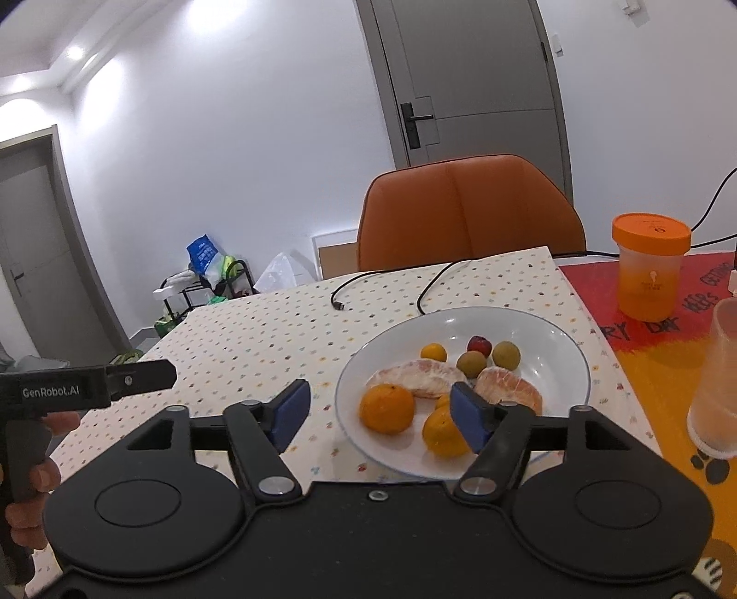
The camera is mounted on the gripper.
### Find the true width of the small orange @ [387, 406].
42 mm.

### Depth estimate for the small orange @ [387, 406], please.
250 mm.

### What's the distance to the orange-lidded container from the camera position?
259 mm.

### how far away is the small orange @ [387, 406] from the orange-lidded container @ [653, 244]
302 mm.

